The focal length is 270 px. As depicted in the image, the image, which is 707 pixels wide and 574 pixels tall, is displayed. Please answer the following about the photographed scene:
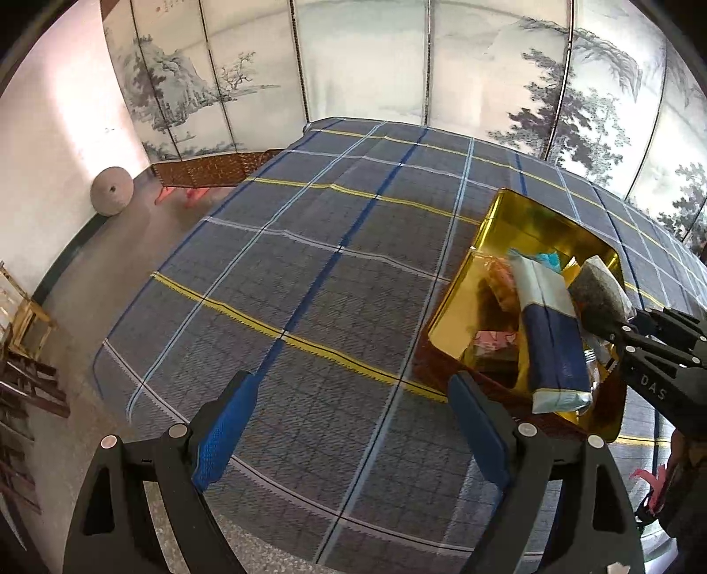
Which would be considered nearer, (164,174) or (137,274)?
(137,274)

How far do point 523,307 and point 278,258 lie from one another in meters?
0.232

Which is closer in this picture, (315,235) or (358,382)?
(358,382)

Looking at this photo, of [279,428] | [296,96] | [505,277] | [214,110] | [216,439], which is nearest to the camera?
[216,439]

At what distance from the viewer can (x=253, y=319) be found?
23.3cm

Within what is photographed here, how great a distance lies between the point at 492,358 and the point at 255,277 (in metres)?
0.226

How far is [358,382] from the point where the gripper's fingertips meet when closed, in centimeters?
7.1

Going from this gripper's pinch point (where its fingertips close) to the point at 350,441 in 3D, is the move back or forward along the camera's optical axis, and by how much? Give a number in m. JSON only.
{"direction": "forward", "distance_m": 0.039}

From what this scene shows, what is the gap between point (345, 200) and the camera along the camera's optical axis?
33.3 centimetres

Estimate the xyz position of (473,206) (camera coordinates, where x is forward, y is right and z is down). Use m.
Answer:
(0.320, 0.160, -0.123)

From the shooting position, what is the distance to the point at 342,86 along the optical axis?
82.7 centimetres

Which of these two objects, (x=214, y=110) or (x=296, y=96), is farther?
(x=214, y=110)

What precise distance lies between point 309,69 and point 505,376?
3.868 ft

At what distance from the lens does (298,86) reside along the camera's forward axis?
0.854 metres

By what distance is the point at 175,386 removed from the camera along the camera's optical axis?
194 mm

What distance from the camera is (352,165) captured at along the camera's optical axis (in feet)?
1.292

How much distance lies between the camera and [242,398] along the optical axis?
0.307ft

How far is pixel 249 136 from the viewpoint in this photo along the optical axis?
113.8 centimetres

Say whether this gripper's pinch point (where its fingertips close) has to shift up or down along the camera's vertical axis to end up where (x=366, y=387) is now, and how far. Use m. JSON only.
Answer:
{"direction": "down", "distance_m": 0.029}

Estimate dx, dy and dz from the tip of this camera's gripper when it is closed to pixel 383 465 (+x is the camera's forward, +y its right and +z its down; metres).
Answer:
(0.028, 0.021, 0.077)

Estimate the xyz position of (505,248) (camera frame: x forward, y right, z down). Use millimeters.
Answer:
(272, 175, -59)

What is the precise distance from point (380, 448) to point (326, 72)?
117.3cm

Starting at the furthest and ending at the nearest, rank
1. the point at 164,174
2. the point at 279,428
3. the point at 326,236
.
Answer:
the point at 164,174, the point at 326,236, the point at 279,428

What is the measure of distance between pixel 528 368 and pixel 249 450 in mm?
193

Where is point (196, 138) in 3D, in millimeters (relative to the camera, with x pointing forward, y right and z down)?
(1197, -916, -952)

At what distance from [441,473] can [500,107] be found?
1082 mm

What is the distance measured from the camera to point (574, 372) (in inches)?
4.70
